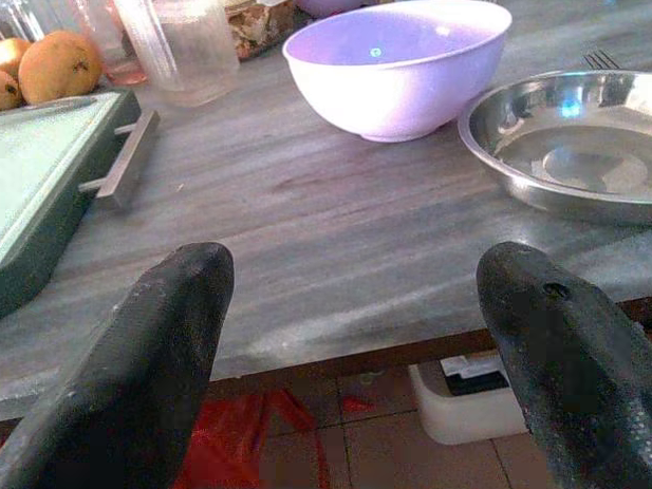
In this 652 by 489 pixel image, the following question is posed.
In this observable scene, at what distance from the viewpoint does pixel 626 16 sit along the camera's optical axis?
0.390 m

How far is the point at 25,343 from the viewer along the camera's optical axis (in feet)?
0.621

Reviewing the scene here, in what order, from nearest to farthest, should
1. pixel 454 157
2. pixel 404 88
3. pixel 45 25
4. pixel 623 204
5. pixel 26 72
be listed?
pixel 623 204 → pixel 404 88 → pixel 454 157 → pixel 26 72 → pixel 45 25

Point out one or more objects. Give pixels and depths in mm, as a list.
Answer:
- bowl [401, 64]: 205 mm

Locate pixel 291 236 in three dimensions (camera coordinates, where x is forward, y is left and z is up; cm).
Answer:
(21.6, 1.8, 0.5)

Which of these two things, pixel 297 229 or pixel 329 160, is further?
pixel 329 160

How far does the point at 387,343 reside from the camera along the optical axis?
17.2 centimetres

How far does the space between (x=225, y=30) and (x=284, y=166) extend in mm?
192

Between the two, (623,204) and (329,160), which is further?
(329,160)

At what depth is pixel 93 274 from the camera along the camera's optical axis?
0.219 metres

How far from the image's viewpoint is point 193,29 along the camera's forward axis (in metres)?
0.358

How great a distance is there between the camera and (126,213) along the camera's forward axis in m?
0.259

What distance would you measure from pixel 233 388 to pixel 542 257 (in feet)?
0.448

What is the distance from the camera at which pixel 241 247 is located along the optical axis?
21.5cm

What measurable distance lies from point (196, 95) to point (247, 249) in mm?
230

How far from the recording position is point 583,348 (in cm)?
6.3

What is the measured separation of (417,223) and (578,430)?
0.485ft

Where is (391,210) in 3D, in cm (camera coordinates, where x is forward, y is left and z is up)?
(21.8, -3.3, 1.8)
